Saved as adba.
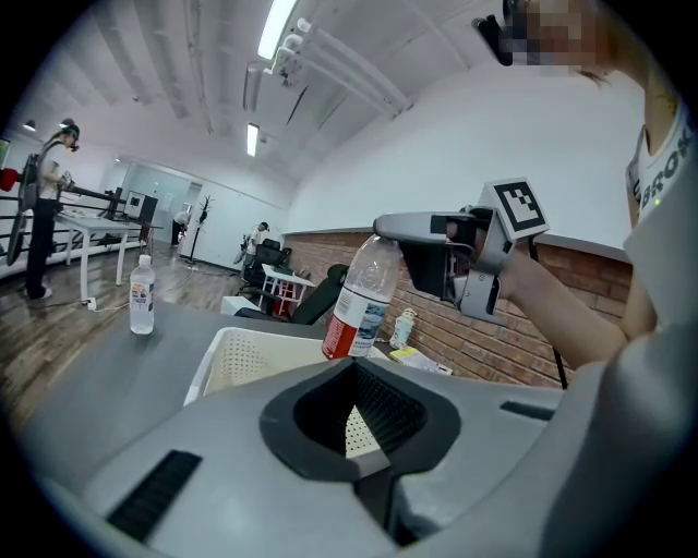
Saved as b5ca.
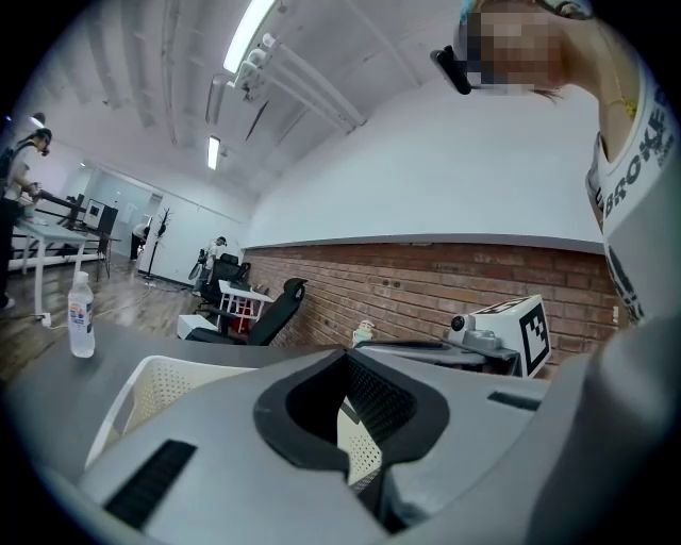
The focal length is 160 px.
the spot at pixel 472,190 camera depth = 54.7 centimeters.
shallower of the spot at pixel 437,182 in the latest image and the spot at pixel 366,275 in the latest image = The spot at pixel 437,182 in the latest image.
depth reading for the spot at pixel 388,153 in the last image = 97.6 centimeters.
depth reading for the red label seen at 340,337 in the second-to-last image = 20.1 centimeters.
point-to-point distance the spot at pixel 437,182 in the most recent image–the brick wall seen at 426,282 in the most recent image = 50.7 centimeters.
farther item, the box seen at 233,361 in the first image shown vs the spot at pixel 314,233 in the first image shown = The spot at pixel 314,233 in the first image shown.
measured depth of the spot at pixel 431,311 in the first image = 83.7 centimeters.
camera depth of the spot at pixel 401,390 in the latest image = 6.2 centimeters.
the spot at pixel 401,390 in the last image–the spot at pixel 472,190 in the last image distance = 83.6 centimeters.
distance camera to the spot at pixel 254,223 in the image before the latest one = 410.0 centimeters.
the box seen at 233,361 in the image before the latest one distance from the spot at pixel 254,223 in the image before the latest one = 481.5 centimeters.
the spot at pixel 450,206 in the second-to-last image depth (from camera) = 72.8 centimeters.
